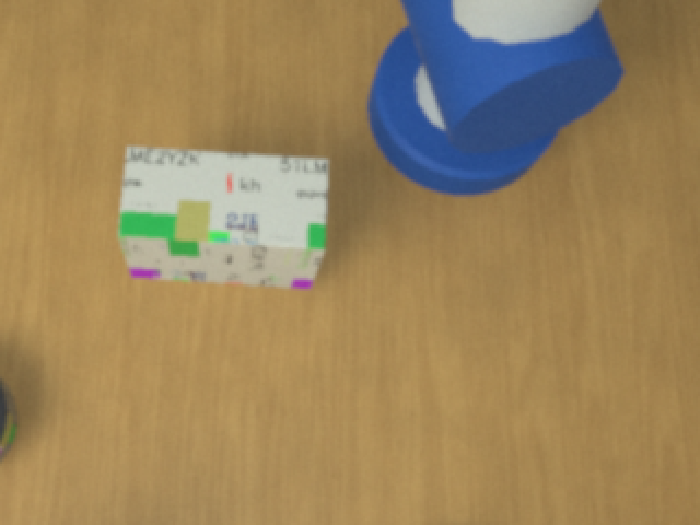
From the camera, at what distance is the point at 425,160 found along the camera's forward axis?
56.6 cm

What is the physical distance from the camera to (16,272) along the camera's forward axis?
526 mm

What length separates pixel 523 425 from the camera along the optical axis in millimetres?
549

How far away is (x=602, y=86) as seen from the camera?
51.2 cm

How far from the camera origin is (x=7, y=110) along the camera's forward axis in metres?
0.56

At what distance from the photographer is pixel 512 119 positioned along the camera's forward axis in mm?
516

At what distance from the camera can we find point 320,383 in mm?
535
